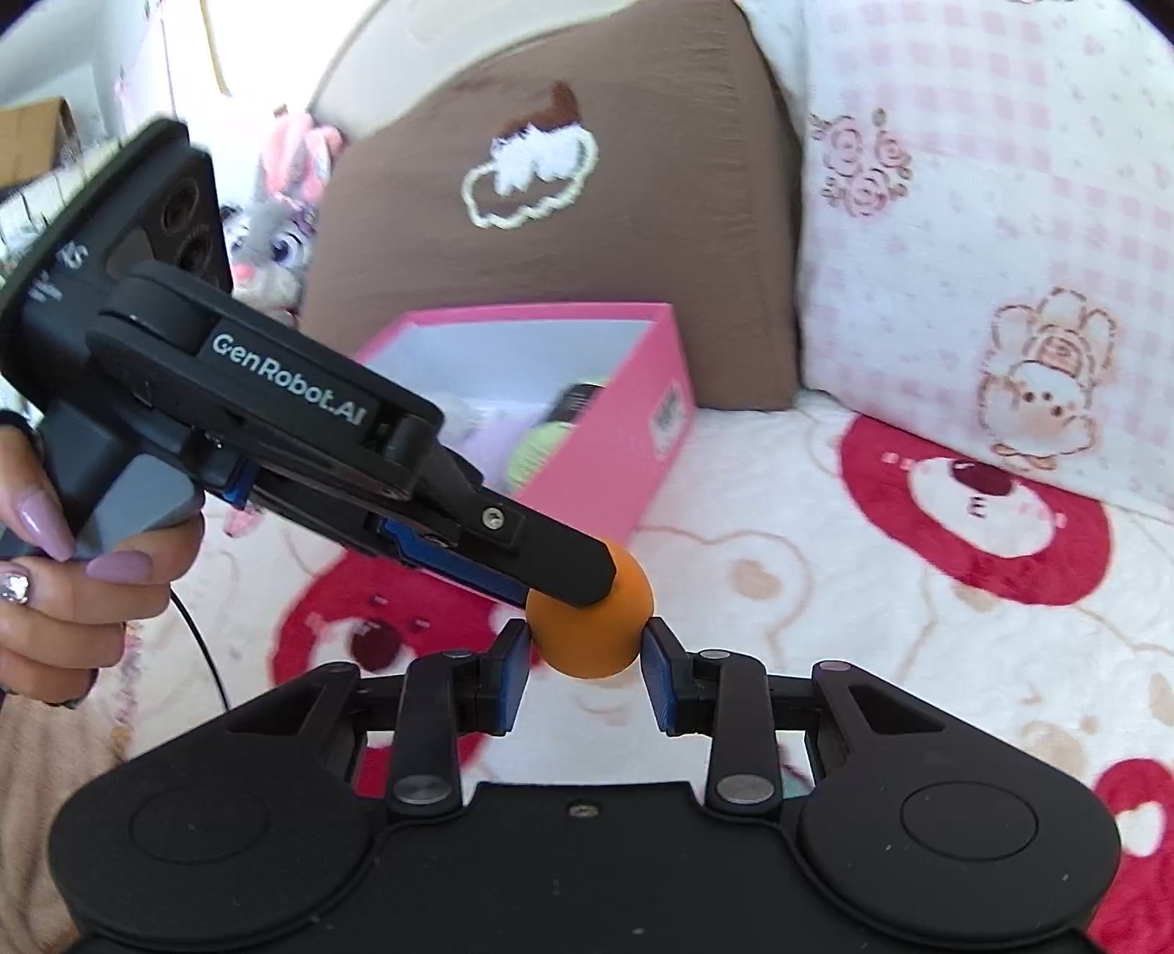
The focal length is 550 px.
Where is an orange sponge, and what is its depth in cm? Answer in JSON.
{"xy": [596, 641], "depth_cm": 13.6}
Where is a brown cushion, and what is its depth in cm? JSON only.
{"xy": [682, 210], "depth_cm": 34.1}
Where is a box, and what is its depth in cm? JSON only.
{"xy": [499, 362], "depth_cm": 49.3}
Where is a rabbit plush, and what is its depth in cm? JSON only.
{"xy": [271, 233], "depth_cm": 61.5}
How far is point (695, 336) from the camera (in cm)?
39.2
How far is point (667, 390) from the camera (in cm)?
37.2
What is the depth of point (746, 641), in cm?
29.1
